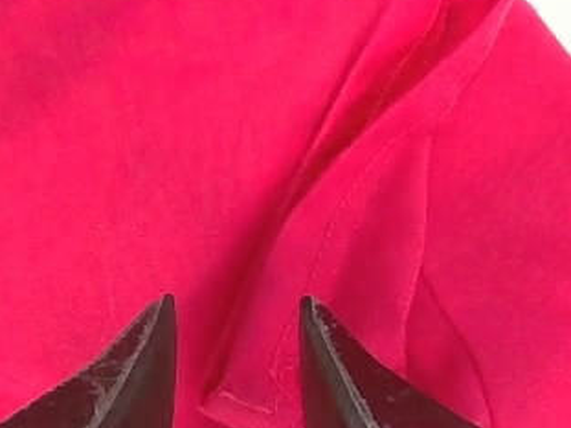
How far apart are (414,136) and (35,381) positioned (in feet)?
0.373

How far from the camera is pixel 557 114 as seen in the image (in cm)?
20.3

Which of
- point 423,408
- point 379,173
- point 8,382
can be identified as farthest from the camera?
point 379,173

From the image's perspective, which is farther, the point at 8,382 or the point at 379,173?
the point at 379,173

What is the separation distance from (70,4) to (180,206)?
54mm

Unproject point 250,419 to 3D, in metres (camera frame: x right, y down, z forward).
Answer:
(-0.008, 0.049, 0.171)

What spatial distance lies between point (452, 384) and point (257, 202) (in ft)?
0.226

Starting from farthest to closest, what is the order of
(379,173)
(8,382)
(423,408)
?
(379,173) > (8,382) > (423,408)

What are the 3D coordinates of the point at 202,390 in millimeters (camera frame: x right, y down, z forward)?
(-20, 43, 172)

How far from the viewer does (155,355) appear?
116 millimetres

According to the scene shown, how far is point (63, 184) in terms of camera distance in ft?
0.553

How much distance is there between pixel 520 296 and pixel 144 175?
0.339ft

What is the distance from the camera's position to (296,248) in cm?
18.1

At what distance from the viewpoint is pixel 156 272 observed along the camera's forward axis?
0.173 meters

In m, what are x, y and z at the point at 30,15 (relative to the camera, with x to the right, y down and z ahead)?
(-0.060, -0.046, 0.165)

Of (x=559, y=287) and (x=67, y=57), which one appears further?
(x=559, y=287)

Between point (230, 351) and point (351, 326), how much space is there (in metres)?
0.031

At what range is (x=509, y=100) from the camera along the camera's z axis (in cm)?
19.9

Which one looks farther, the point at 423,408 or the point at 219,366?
the point at 219,366

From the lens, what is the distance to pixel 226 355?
17.4cm

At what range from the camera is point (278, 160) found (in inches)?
7.15

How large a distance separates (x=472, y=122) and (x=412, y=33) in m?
0.029

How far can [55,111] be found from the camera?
0.550 feet
